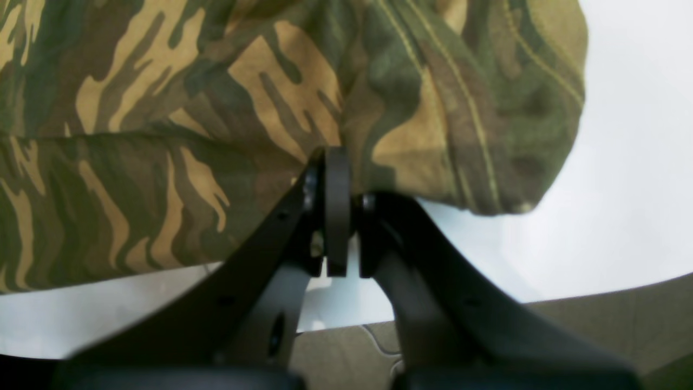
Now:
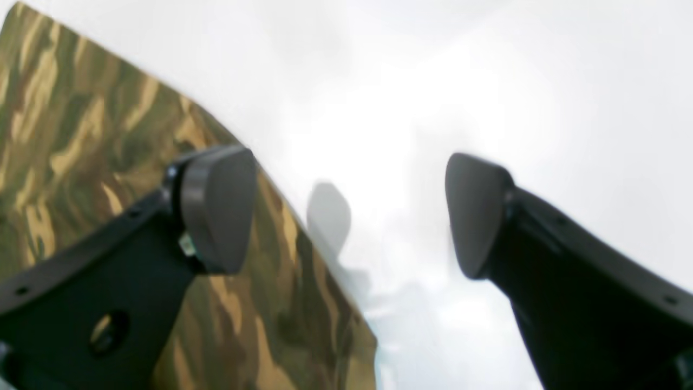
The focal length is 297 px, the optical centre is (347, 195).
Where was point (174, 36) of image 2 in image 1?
out of view
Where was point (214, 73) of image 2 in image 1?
out of view
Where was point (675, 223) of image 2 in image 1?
out of view
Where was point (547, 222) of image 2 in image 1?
on the gripper
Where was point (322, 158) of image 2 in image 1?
out of view
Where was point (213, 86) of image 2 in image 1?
out of view
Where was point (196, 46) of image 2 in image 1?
out of view
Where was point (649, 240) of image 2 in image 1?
out of view
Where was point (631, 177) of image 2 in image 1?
out of view
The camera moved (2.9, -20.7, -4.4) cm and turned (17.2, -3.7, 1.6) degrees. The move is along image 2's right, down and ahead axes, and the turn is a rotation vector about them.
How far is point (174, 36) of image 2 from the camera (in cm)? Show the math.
Same point in image 1: out of view, so can't triangulate
Estimated depth: about 19.6 cm
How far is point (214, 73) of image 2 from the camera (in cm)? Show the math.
Same point in image 1: out of view, so can't triangulate
Estimated depth: about 18.8 cm
